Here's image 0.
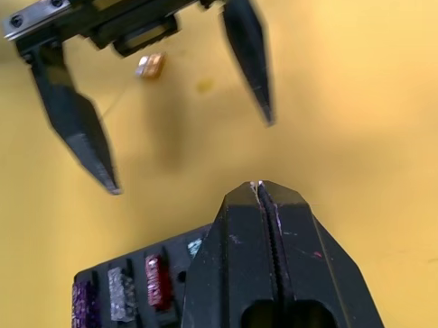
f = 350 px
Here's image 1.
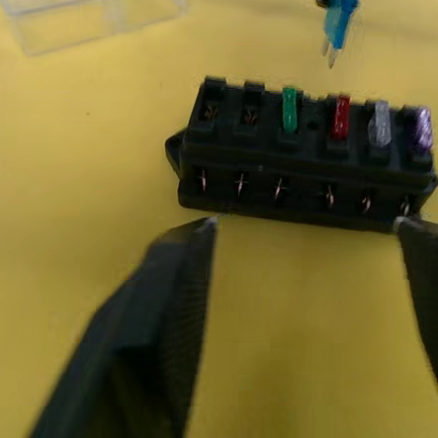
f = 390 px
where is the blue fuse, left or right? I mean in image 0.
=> left
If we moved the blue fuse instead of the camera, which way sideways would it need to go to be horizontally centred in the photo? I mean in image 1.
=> left
